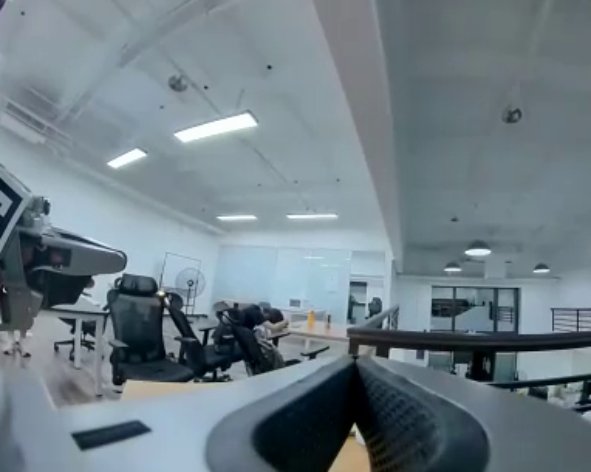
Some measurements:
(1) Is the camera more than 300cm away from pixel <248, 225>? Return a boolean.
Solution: true
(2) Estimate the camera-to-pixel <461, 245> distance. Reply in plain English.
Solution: Measured from the camera, pixel <461, 245> is 526cm away.
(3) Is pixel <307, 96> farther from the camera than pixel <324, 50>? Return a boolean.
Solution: true
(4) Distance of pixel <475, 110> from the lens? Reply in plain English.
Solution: The distance between the lens and pixel <475, 110> is 213cm.
